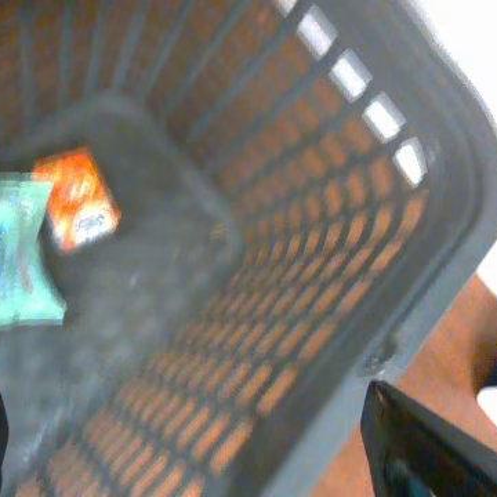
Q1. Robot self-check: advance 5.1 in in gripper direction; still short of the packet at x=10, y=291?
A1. Yes

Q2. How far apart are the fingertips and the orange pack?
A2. 13.3 in in a straight line.

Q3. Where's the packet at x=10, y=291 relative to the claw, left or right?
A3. Going by the photo, left.

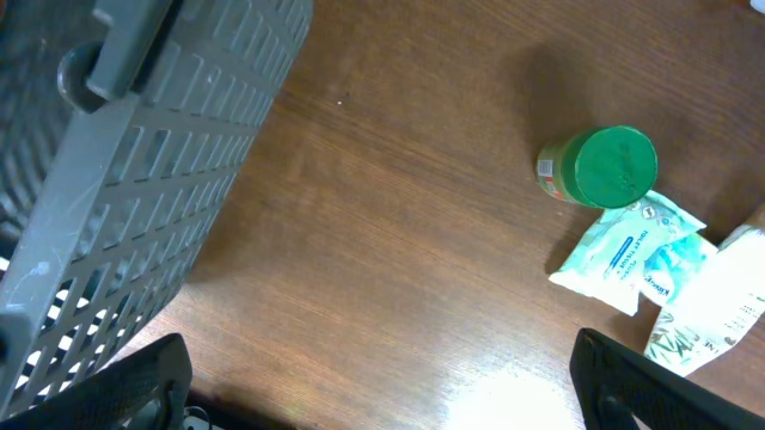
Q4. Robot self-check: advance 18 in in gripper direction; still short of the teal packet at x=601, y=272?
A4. No

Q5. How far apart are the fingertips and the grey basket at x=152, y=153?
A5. 5.7 in in a straight line.

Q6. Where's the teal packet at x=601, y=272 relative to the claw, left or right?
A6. Going by the photo, right.

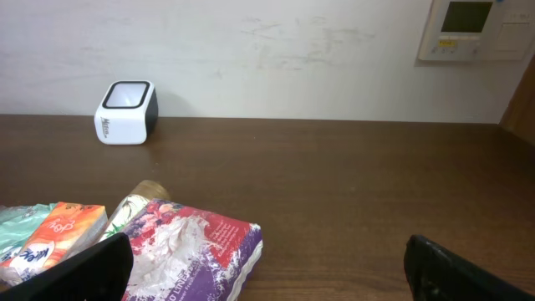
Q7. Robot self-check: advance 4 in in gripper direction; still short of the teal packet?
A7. Yes

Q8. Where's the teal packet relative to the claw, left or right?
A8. Going by the photo, left.

